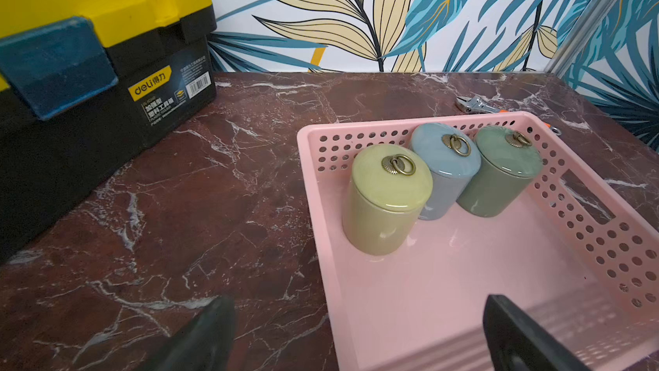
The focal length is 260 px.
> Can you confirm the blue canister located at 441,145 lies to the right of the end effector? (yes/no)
yes
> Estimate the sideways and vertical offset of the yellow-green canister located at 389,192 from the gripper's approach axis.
right: 2.7 cm / down: 4.1 cm
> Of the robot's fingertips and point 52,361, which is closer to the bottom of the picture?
point 52,361
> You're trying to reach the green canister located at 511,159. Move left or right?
right
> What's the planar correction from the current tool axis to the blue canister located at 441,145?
right: 8.9 cm / down: 2.8 cm
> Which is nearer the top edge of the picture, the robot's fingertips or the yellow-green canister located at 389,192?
the yellow-green canister located at 389,192
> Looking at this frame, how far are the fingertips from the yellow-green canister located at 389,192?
13.9 cm
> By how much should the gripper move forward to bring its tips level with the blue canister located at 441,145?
19.5 cm
